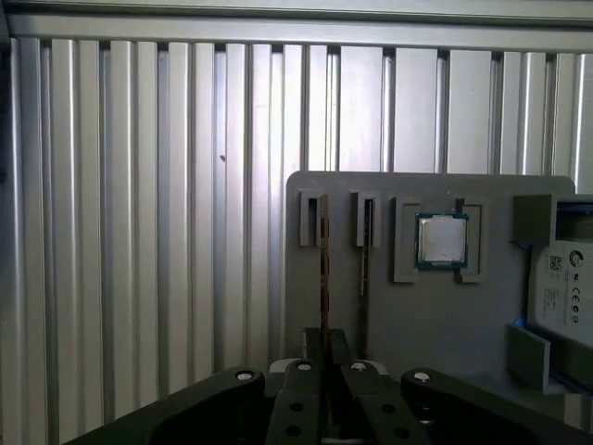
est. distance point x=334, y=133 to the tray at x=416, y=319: 14 cm.
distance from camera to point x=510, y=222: 26 cm.
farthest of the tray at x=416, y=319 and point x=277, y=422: The tray at x=416, y=319.
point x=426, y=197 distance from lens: 25 cm.
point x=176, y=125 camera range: 25 cm.
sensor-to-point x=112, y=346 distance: 26 cm.
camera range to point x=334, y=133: 26 cm.
